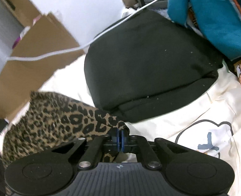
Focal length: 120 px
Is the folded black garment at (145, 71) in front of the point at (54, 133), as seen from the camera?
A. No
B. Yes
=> B
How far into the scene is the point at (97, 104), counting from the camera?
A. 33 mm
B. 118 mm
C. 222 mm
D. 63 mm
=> C
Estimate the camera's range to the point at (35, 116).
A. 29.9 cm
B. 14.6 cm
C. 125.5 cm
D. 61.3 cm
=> A
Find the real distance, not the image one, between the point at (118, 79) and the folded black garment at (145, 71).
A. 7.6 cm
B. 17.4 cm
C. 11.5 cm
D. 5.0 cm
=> D
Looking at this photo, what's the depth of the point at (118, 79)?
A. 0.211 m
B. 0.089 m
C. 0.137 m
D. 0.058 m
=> A
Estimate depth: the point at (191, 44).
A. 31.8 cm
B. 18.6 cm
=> B
